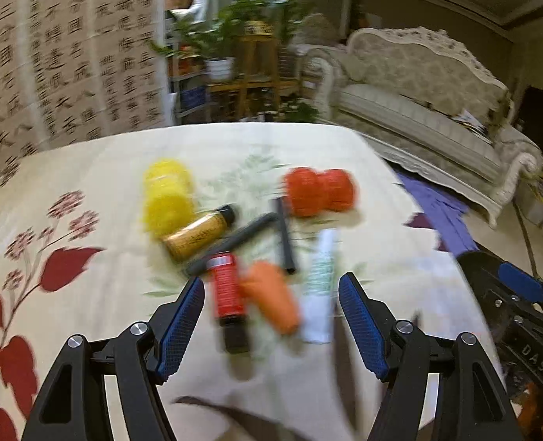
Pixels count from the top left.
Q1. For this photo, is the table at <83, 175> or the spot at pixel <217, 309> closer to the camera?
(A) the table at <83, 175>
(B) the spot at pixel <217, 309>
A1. (B)

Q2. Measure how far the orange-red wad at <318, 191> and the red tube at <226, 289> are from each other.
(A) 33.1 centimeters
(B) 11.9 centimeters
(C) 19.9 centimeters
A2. (B)

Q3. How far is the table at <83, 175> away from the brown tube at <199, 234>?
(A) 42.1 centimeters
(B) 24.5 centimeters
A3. (B)

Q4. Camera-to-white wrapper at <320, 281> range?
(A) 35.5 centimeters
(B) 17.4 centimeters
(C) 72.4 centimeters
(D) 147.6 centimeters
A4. (B)

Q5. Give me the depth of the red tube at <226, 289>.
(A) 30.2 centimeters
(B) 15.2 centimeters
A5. (B)

